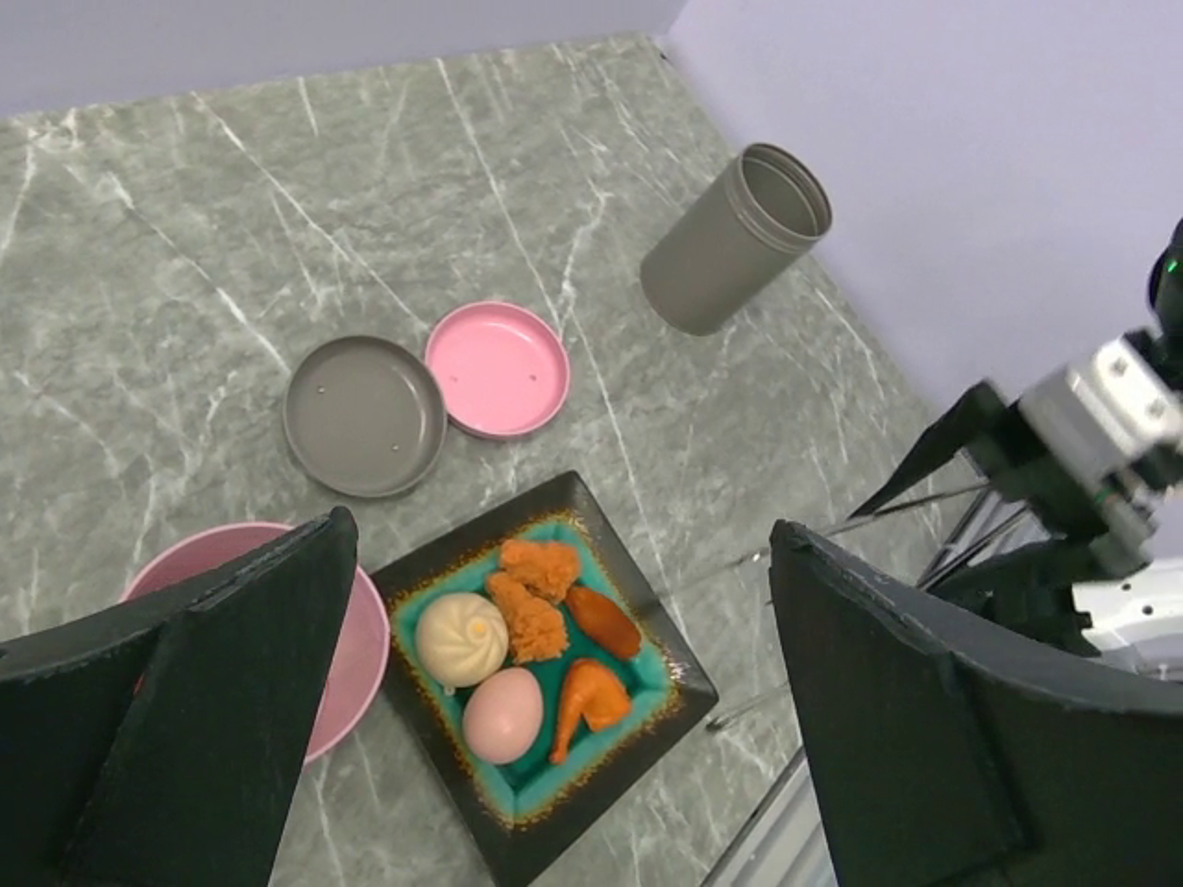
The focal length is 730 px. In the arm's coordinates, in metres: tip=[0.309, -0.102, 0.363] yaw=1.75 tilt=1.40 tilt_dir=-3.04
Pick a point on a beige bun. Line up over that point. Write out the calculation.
Beige bun: at (461, 638)
Spot straight below the gripper: (365, 690)
Offset right in the picture ≈ 0.070 m
Offset up in the picture ≈ 0.053 m
Picture right, in the arm's axes = (cos(yaw), sin(yaw)) = (cos(1.75), sin(1.75)) = (-0.178, 0.984)
Picture up, in the arm's axes = (-sin(yaw), cos(yaw)) = (-0.984, -0.178)
Move = offset right × picture right + offset up × picture up = 0.070 × (-0.178, 0.984) + 0.053 × (-0.984, -0.178) = (-0.065, 0.059) m
Goal = tip + move = (0.309, -0.102) + (-0.065, 0.059) = (0.244, -0.043) m
Distance to move = √((-0.065)² + 0.059²) = 0.088 m
Lined up already (within 0.02 m)? 0.088 ≥ 0.02, so no
